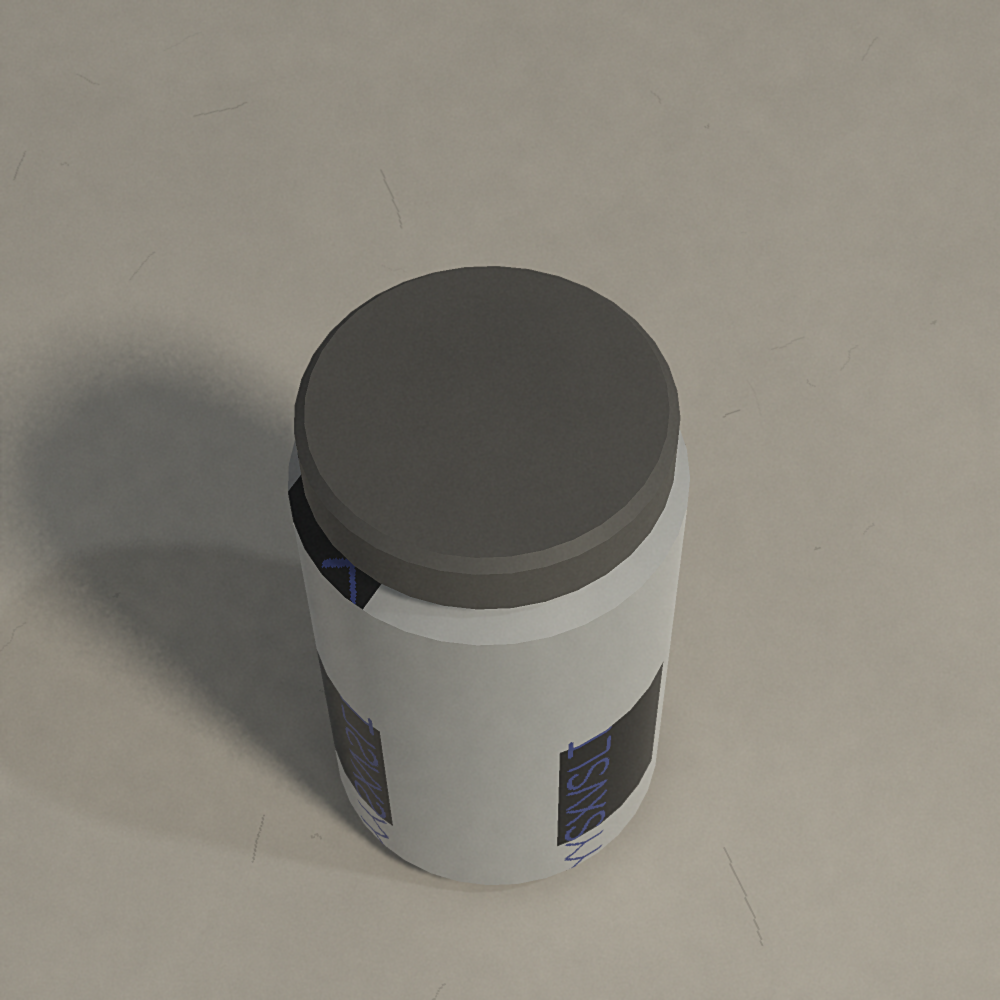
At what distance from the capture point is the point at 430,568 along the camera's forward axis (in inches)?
12.18

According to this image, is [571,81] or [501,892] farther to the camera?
[571,81]

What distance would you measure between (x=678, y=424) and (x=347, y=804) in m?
0.144

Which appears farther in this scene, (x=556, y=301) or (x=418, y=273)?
(x=418, y=273)

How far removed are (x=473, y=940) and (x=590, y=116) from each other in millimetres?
253

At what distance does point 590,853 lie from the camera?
408 mm

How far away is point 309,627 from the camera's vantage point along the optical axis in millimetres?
451

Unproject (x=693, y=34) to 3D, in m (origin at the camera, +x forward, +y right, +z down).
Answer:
(0.567, 0.058, -0.141)

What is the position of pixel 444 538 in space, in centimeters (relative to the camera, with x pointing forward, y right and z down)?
(31.0, -0.9, 0.6)

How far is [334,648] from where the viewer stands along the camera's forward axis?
35.1 centimetres

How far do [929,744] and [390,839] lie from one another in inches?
4.96

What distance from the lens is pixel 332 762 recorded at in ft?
1.413

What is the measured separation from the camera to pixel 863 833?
419 mm

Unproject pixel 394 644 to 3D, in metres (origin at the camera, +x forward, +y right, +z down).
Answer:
(0.329, -0.019, 0.025)

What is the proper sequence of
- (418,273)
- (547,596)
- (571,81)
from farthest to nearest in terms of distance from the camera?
(571,81), (418,273), (547,596)

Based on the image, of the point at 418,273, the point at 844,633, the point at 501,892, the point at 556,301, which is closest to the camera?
the point at 556,301

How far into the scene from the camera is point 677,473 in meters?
0.339

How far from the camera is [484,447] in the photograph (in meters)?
0.321

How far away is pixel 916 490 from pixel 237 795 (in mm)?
184

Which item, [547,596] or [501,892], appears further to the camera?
[501,892]

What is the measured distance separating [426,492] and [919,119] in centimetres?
28.8

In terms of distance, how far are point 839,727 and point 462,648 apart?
0.466 feet

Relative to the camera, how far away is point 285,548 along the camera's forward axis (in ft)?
1.522
